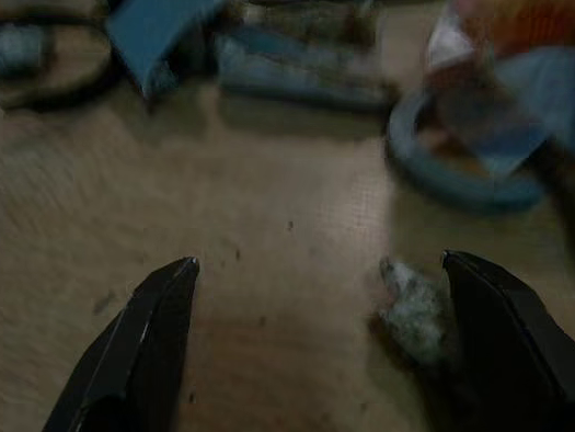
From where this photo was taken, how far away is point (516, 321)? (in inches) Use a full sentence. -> The distance from the camera to point (516, 321) is 3.0 in.
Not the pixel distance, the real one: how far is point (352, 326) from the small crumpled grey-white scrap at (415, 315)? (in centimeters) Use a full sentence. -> The distance from point (352, 326) to the small crumpled grey-white scrap at (415, 315) is 1.7 cm.
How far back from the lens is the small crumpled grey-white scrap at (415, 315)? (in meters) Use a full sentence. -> The estimated depth of the small crumpled grey-white scrap at (415, 315) from the camera is 0.103 m.
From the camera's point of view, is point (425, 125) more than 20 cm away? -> No.
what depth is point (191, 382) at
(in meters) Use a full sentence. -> From the viewpoint of this photo, point (191, 382) is 0.104 m away.
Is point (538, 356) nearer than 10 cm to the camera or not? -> Yes.
